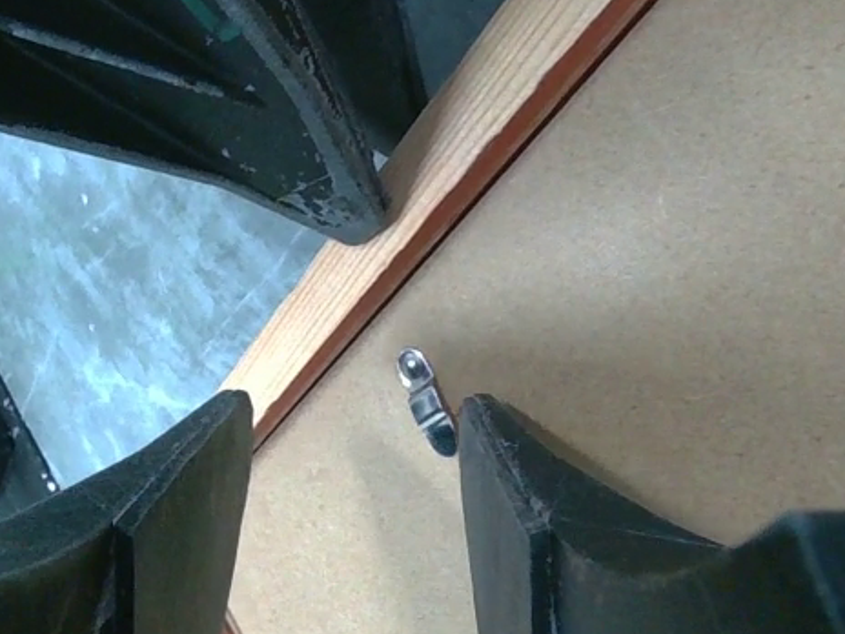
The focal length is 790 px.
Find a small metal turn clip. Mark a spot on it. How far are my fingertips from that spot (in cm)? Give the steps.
Where the fingertips would meet: at (355, 411), depth ≈ 14.9 cm
Small metal turn clip: at (417, 374), depth ≈ 16.3 cm
Ahead = object depth − fingertip depth = 16.3 − 14.9 = 1.4 cm
Right of the fingertips ≈ 1.2 cm
Down from the fingertips ≈ -0.6 cm
Straight-line distance = √(ahead² + right² + down²) = √(1.4² + 1.2² + (-0.6)²) = 1.9 cm
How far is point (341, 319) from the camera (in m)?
0.16
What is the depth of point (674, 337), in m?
0.13
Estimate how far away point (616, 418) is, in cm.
13.5
